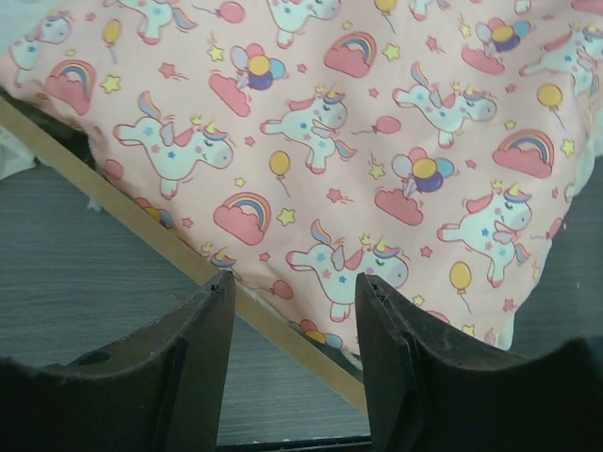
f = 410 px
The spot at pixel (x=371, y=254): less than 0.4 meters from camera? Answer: Yes.
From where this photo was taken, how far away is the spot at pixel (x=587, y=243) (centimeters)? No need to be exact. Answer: 42 centimeters.
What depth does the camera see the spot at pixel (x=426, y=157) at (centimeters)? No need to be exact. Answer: 24 centimeters.
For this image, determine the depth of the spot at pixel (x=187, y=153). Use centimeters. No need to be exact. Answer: 24 centimeters.
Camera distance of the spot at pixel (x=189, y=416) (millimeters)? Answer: 83 millimeters.
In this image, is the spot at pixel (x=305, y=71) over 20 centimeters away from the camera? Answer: Yes.
